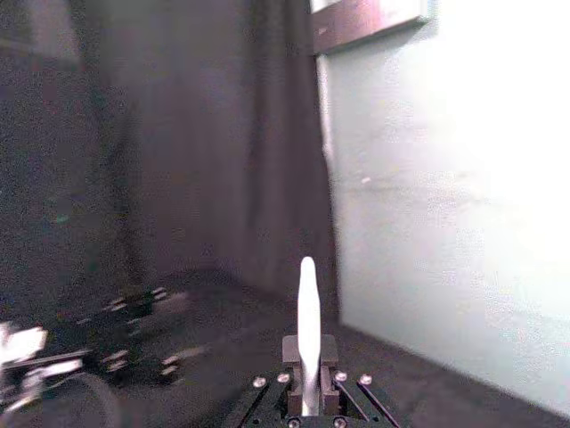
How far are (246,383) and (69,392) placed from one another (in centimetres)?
22.2

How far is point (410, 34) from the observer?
26.76 inches

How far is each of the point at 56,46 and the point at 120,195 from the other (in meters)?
0.29

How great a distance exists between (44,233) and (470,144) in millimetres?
824

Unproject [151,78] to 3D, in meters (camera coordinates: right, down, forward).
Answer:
(-0.277, -0.286, 0.729)

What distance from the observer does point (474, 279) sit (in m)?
0.68

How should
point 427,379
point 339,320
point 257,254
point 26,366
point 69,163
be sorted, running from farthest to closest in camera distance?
point 339,320 > point 257,254 > point 69,163 > point 427,379 > point 26,366

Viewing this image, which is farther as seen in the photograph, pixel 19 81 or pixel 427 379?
pixel 19 81

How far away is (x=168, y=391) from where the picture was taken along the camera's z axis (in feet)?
1.37

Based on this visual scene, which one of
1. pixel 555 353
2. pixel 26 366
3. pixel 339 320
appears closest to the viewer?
pixel 26 366

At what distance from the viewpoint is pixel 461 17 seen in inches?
23.88

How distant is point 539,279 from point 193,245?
70.4 centimetres

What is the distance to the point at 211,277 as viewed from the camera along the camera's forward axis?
2.609ft

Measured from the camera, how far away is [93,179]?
27.79 inches

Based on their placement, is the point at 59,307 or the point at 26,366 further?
the point at 59,307

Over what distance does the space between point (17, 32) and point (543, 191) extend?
36.36 inches

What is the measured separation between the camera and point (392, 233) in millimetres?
797

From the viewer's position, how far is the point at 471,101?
0.62 m

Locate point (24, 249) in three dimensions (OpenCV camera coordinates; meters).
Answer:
(-0.495, 0.065, 0.662)

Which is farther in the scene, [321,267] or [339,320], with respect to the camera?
[339,320]

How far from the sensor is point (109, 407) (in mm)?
400

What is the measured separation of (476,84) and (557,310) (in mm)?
410

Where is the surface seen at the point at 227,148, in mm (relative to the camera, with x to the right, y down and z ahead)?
(-134, -156, 826)
